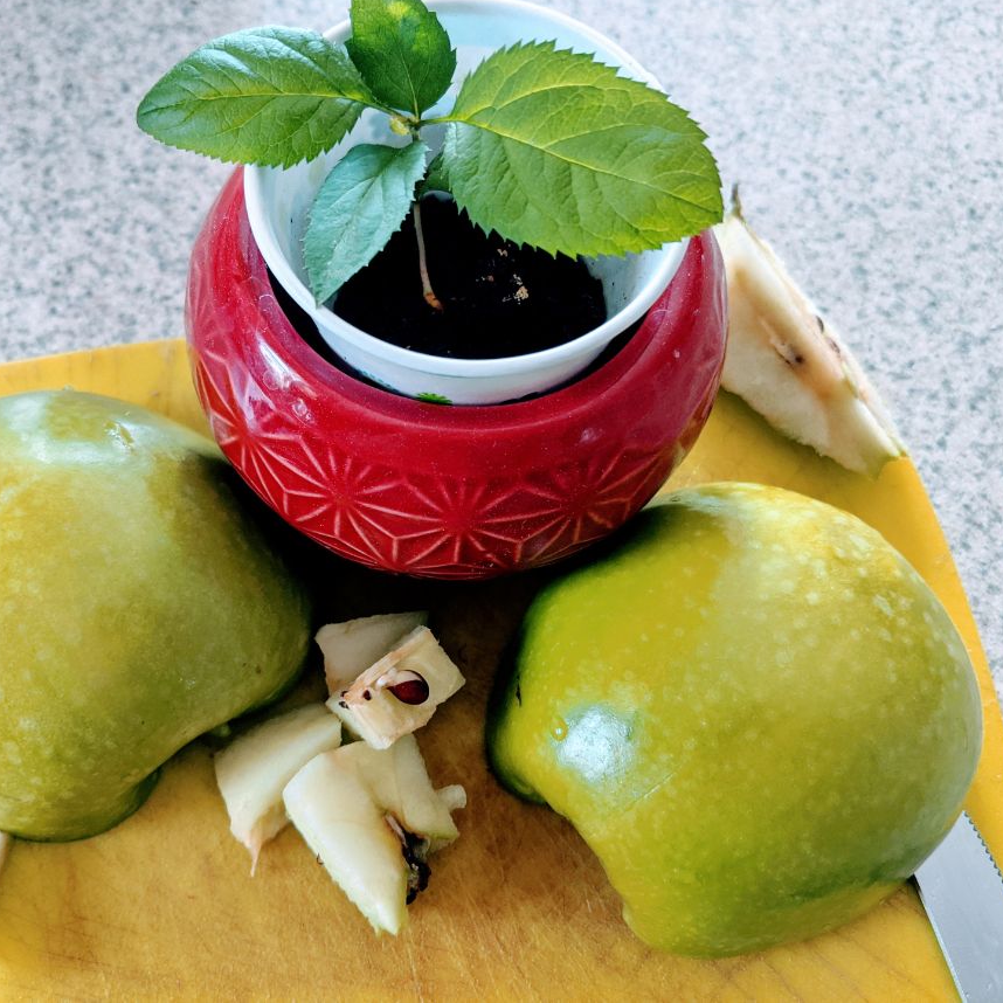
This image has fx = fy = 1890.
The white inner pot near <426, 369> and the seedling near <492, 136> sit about 36 millimeters from each other.
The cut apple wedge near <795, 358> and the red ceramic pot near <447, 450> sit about 107 millimeters from each other.
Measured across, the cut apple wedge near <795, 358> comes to 22 millimeters.
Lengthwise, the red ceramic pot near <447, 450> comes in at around 77 millimeters.
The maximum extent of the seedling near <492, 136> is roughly 85 millimeters.
